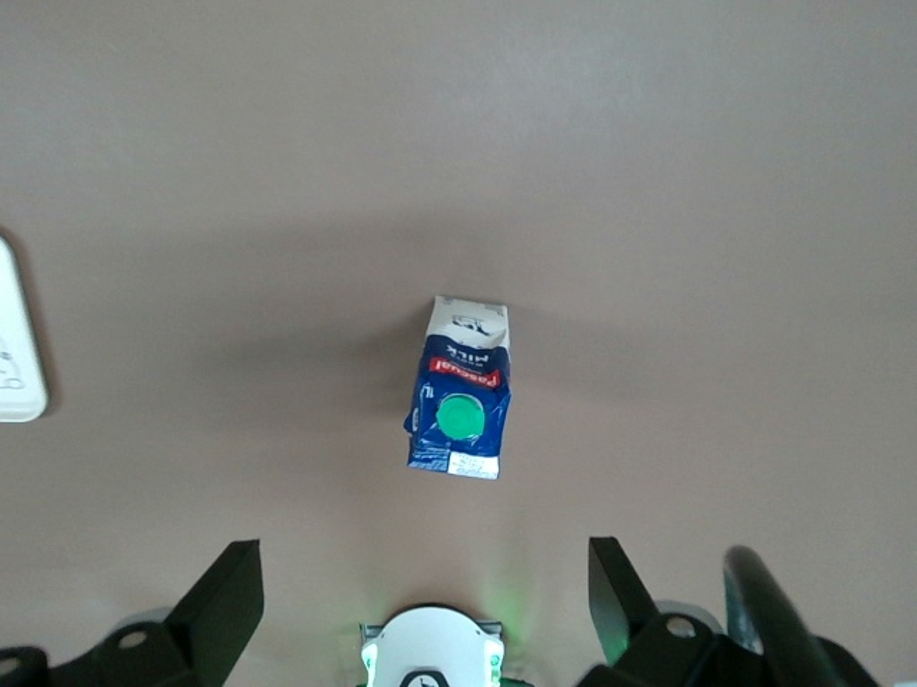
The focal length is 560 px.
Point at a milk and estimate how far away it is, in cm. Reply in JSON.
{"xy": [462, 387], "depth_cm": 40.9}
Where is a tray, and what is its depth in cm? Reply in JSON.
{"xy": [15, 344], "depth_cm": 58.9}
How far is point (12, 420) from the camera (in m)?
0.619
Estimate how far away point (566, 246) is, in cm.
55.5
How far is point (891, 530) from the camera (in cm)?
66.7
